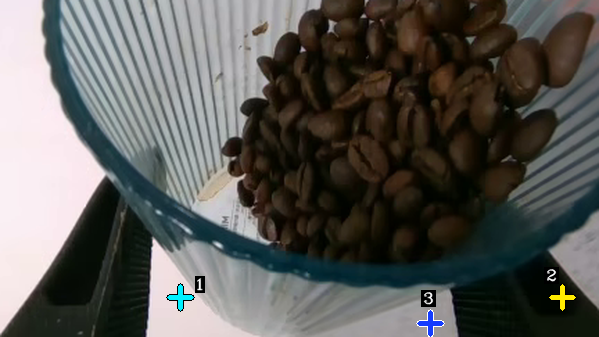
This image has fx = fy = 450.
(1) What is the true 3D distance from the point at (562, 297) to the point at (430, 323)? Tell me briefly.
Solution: Straight line: 33.3 centimetres.
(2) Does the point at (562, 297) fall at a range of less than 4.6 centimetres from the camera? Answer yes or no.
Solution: no
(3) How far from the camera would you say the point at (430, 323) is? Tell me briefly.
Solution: 39.4 centimetres.
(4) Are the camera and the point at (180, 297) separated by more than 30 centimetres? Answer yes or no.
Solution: yes
